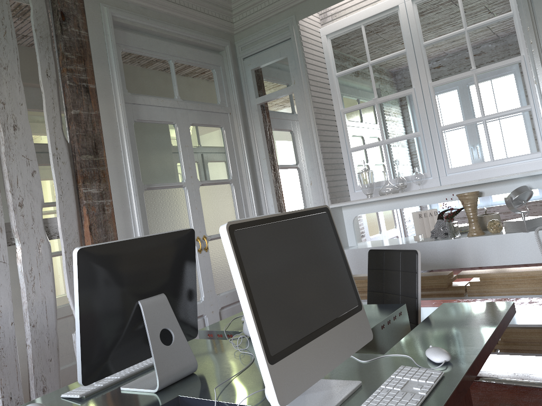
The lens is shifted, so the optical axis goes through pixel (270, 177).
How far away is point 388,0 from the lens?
140 inches

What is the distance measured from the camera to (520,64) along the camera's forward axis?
3076 millimetres

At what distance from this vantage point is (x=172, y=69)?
3.46m

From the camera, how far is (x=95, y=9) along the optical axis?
294 centimetres

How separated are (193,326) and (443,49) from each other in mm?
2662

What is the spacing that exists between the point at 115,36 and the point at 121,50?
92 millimetres

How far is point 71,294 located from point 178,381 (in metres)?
1.28

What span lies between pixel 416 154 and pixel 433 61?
2.26 ft

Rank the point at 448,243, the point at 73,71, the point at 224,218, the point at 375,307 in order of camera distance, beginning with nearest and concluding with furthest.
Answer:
the point at 375,307 < the point at 73,71 < the point at 448,243 < the point at 224,218

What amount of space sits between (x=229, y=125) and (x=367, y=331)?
271 centimetres

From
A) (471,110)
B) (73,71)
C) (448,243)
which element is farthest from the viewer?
(471,110)

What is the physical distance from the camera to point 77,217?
2.64 metres

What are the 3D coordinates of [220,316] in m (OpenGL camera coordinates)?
(-0.36, -1.02, -3.41)

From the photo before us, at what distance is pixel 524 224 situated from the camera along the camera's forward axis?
2.77 metres

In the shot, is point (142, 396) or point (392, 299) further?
point (392, 299)

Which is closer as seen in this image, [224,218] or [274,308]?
[274,308]

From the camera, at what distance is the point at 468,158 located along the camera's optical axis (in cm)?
329

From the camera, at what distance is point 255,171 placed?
3.95 metres

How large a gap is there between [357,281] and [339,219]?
1.61 ft

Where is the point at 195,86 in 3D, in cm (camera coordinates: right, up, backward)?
(-59, 70, -364)

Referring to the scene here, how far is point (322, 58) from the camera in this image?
12.7 feet

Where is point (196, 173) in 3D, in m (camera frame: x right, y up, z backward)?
(-0.55, 0.03, -3.45)

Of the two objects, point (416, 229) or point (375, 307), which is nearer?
point (375, 307)
